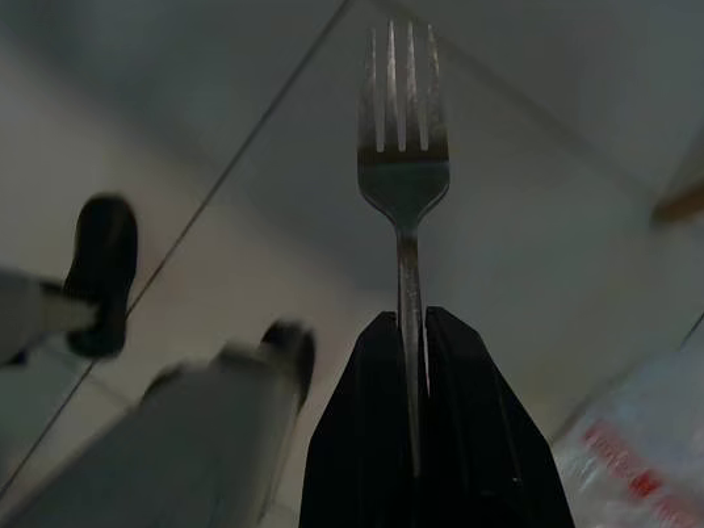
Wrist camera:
1. From this vantage point, how far off is point <699, 260> (millimetres)?
640
2. Compute the norm of the vector from point <489, 364> to point <480, 65>. (in millimetres)
641
3. Distance, point <620, 499> to point <130, 319> (millimetres)?
626
4. Range to point <480, 65> (millimetres)?
655
5. Guess how far point <138, 294> is from the lens. (in millimetres)
685
6. Estimate how far from the lens point <620, 499> is. (in millimetres)
606
7. What is the Euclidean distance between point <699, 260> and point <138, 294> (millimetres)?
690
